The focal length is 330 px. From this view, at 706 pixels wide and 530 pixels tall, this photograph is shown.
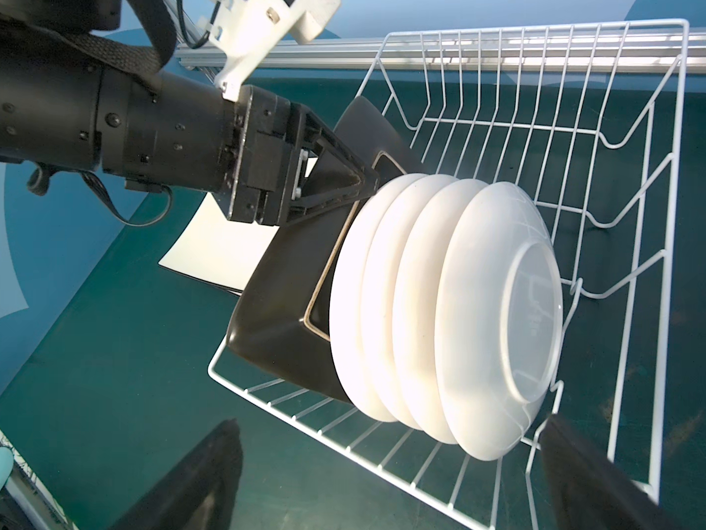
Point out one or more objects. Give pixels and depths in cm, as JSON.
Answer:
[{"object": "black square plate", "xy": [283, 291], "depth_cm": 21.7}]

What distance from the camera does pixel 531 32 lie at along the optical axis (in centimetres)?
37.4

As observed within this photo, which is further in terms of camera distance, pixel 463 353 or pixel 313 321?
pixel 313 321

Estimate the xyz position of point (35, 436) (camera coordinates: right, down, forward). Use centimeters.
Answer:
(-44.4, 22.5, 53.3)

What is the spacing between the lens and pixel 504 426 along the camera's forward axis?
9.00 inches

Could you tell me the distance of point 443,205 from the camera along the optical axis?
0.745 ft

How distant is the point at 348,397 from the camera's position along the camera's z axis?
258mm

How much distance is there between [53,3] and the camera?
0.449ft

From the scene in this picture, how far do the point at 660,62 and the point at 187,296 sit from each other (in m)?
0.675

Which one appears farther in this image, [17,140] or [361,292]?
[361,292]

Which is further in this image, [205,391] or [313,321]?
[205,391]

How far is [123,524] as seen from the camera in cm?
6.8

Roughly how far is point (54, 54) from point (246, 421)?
1.209 feet

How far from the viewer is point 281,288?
0.217 meters

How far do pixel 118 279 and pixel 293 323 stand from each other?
21.04 inches

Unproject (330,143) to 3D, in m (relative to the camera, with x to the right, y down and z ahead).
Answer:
(-0.013, -0.075, 0.215)

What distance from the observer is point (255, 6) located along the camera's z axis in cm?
18.4

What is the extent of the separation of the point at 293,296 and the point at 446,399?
0.366 feet
